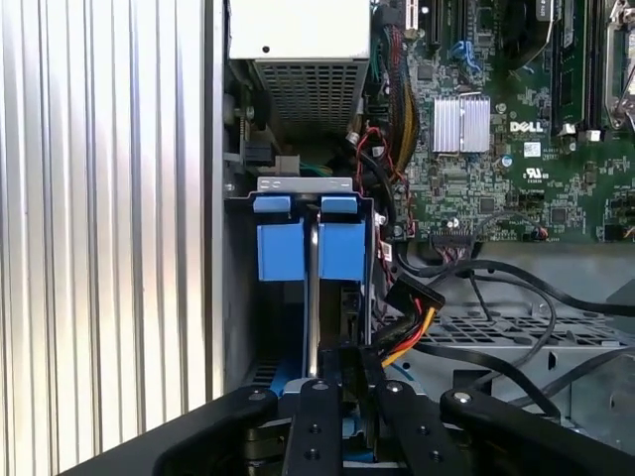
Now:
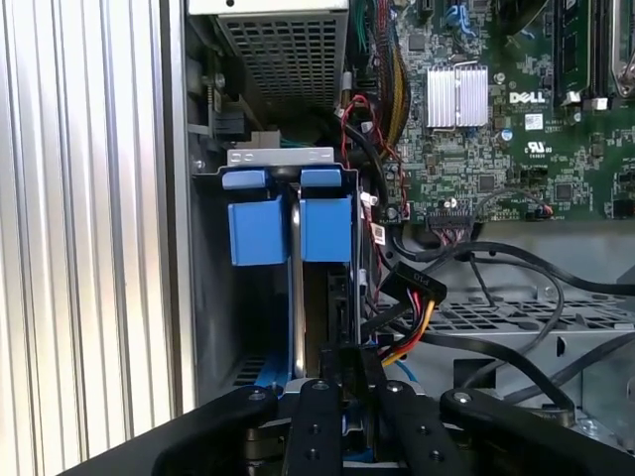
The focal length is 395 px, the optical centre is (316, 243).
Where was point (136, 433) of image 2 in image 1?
[148, 432]
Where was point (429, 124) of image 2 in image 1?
[434, 149]
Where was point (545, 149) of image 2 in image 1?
[542, 175]
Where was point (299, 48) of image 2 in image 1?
[322, 85]
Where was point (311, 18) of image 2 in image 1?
[336, 63]
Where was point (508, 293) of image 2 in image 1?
[505, 308]
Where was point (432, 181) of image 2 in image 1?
[436, 202]
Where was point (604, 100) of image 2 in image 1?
[597, 132]
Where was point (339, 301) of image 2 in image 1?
[351, 315]
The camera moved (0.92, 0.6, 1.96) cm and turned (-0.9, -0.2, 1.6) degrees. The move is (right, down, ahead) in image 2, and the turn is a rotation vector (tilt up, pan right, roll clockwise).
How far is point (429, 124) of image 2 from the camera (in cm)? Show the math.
In image 1: (434, 149)
Lens distortion: small
Corrected for the turn = (434, 149) rotated by (0.9, 0.2, -1.6) degrees = (433, 139)
Disparity in y = 139 − 124 = 15 px
Pixels from centre = 139 − 243 = -104 px
Depth = (focal length × move down − pixels from centre × move ahead) ÷ disparity = (395 × 0.6 − (-104) × 1.96) ÷ 15 = (237 − (-203.84)) ÷ 15 = 440.84 ÷ 15 = 29.4 cm
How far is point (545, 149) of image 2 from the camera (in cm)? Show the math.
In image 1: (542, 175)
Lens distortion: small
Corrected for the turn = (542, 175) rotated by (0.9, 0.2, -1.6) degrees = (542, 162)
Disparity in y = 162 − 149 = 13 px
Pixels from centre = 162 − 243 = -81 px
Depth = (focal length × move down − pixels from centre × move ahead) ÷ disparity = (395 × 0.6 − (-81) × 1.96) ÷ 13 = (237 − (-158.76)) ÷ 13 = 395.76 ÷ 13 = 30.4 cm
